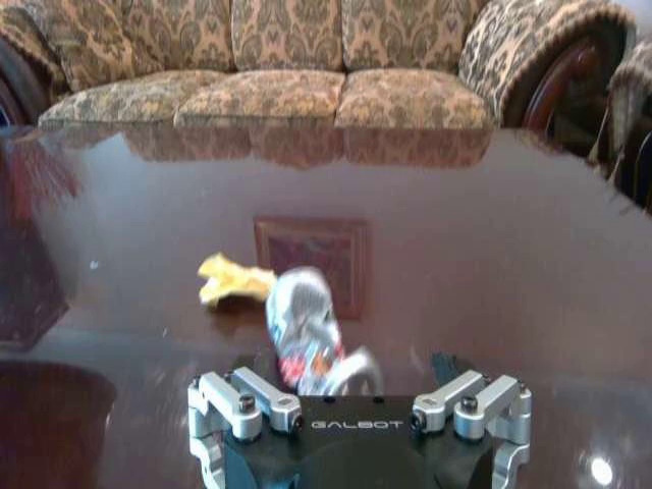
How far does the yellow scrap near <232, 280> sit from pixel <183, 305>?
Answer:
5.8 centimetres
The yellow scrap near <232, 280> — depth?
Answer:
36.0 centimetres
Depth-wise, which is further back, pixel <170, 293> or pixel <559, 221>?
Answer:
Pixel <559, 221>
